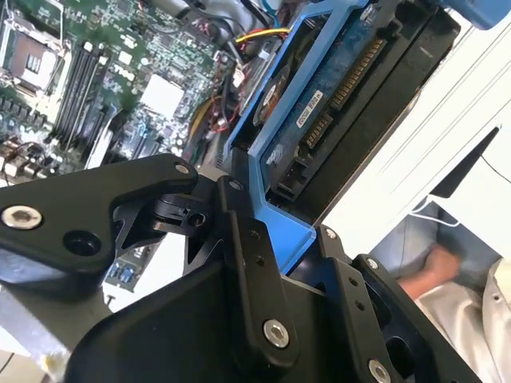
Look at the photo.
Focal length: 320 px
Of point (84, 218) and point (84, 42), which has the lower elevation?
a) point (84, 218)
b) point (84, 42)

b)

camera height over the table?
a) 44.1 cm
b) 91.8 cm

a)

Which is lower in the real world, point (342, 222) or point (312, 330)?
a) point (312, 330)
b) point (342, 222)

b)

